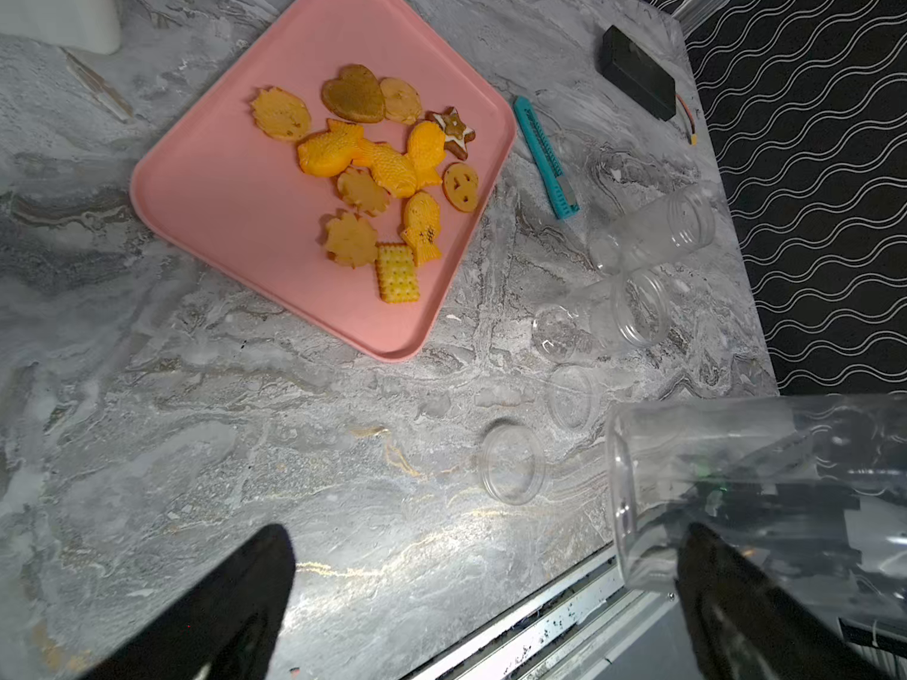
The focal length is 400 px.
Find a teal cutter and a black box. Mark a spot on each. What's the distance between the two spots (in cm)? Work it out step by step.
Teal cutter: at (543, 156), depth ≈ 46.5 cm
Black box: at (639, 72), depth ≈ 59.0 cm
Gap in the image plane ≈ 22.8 cm
Depth gap = 59.0 - 46.5 = 12.5 cm
Distance = √(gap in the image plane² + depth gap²) = √(22.8² + 12.5²) = 26.0 cm
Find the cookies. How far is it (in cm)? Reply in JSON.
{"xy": [375, 165], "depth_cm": 34.4}
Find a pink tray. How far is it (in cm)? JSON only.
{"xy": [220, 189], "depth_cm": 28.7}
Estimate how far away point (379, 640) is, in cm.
28.7
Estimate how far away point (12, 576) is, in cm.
20.4
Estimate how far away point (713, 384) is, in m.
0.575
